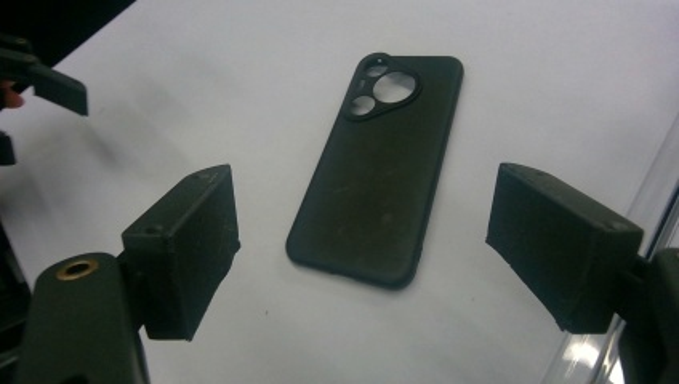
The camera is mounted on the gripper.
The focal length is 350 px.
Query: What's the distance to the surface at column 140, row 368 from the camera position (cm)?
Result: Relative to the camera, the surface at column 140, row 368 sits at a depth of 4.9cm.
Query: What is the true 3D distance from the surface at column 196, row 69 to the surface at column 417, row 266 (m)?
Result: The actual distance between the surface at column 196, row 69 and the surface at column 417, row 266 is close to 0.287m.
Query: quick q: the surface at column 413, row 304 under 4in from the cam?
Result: No.
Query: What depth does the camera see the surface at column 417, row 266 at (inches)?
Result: Looking through the camera, the surface at column 417, row 266 is about 7.2in away.
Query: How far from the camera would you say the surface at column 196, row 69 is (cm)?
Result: The estimated depth of the surface at column 196, row 69 from the camera is 33.9cm.
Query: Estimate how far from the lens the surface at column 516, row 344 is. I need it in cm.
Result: The distance between the lens and the surface at column 516, row 344 is 15.6cm.
